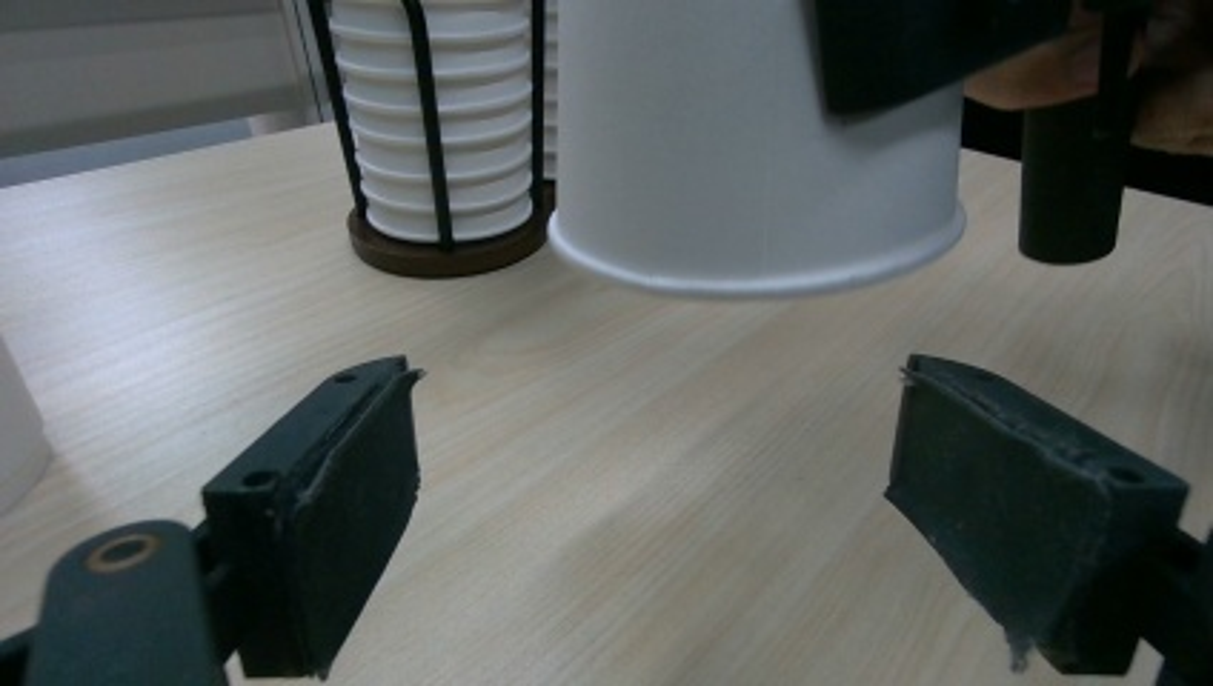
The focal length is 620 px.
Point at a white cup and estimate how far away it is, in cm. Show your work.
Position in the image: (742, 195)
Opposite edges: (559, 148), (956, 148)
Size in pixels = 956 - 559 = 397 px
Real size ~ 7.3 cm
Depth = focal length * real size / size in pixels = 620 * 7.3 / 397 = 11.4 cm
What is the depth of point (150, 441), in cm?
20.6
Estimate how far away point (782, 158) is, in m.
0.101
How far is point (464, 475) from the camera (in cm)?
19.9
